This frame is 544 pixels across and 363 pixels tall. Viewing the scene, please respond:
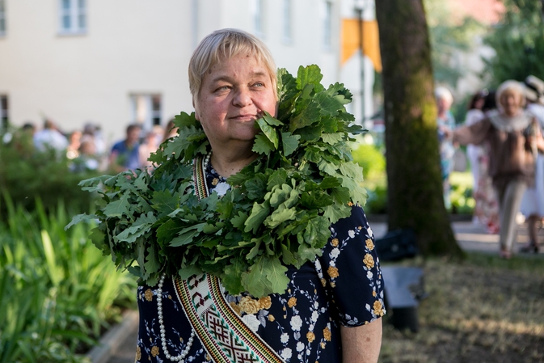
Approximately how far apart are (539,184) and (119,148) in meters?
6.14

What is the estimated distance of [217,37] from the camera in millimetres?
2191

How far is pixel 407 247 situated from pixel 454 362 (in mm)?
2651

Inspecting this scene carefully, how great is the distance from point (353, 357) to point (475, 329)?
151 inches

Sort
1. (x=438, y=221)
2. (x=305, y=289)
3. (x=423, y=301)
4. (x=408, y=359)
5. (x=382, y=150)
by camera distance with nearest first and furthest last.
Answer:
(x=305, y=289), (x=408, y=359), (x=423, y=301), (x=438, y=221), (x=382, y=150)

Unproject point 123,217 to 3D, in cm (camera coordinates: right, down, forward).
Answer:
(-49, 12, 226)

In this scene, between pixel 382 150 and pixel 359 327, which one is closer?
pixel 359 327

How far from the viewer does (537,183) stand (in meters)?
9.12

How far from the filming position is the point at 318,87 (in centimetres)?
227

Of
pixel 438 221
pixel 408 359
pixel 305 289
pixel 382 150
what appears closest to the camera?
pixel 305 289

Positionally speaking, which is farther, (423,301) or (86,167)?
(86,167)

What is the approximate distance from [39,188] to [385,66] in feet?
14.7

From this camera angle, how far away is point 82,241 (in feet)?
20.4

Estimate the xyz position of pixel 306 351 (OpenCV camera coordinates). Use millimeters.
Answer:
(104, 509, 2073)

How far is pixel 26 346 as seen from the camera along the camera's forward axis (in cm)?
424

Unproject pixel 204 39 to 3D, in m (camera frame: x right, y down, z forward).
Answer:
(-0.22, -0.46, 2.25)

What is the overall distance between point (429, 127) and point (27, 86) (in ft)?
51.2

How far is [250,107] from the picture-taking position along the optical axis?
2137 millimetres

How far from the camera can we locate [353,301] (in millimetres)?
2053

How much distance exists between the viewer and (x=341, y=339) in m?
2.14

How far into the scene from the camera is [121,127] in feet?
65.3

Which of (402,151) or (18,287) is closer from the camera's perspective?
(18,287)

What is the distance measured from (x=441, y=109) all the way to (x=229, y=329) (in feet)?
33.6
